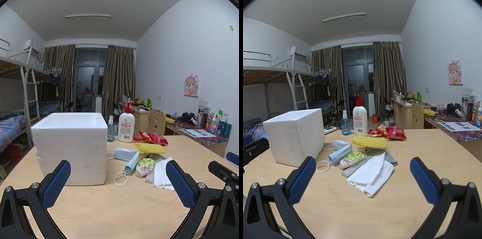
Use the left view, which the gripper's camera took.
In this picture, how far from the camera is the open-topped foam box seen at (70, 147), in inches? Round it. The depth is 8 in.
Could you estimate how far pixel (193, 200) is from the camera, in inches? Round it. I'd estimate 2 in.
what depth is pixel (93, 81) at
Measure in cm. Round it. I'd estimate 366 cm.
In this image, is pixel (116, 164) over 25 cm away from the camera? yes
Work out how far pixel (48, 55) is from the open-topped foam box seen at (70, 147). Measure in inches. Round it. 170 in
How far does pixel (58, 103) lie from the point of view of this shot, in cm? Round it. That's 322 cm.
